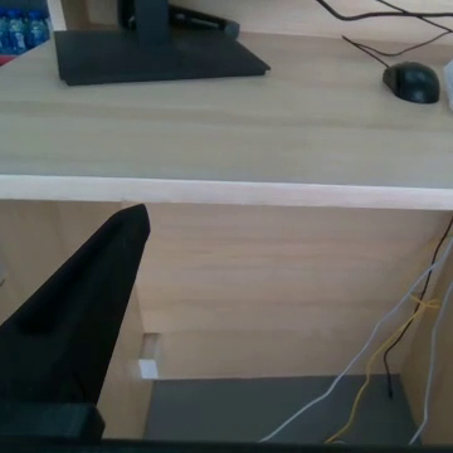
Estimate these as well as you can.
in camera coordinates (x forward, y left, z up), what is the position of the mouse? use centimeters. [45.2, -13.6, 17.7]
